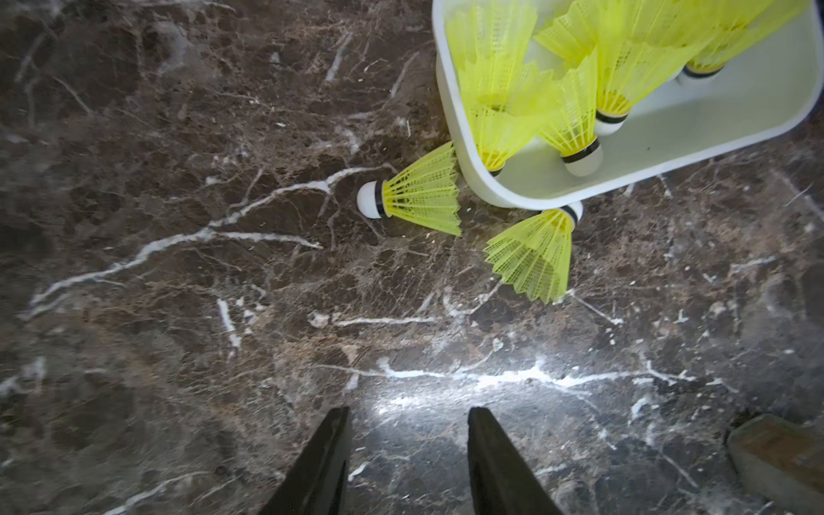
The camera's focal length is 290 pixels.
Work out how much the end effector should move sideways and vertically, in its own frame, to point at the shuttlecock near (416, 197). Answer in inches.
0.2 in to the right, 1.3 in up
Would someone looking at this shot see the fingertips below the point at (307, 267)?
yes
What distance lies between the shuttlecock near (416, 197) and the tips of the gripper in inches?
5.3 in
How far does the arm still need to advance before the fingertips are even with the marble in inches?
5.0 in
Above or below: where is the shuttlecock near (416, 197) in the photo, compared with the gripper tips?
above
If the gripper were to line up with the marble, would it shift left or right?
left
